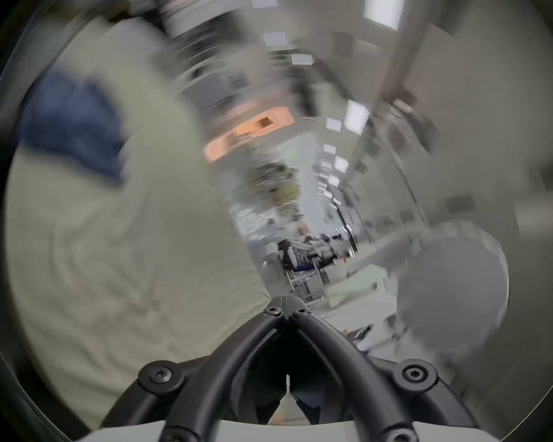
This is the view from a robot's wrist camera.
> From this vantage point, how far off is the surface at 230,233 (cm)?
109.9
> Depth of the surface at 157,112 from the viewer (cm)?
53.2
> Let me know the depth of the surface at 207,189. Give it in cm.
90.8
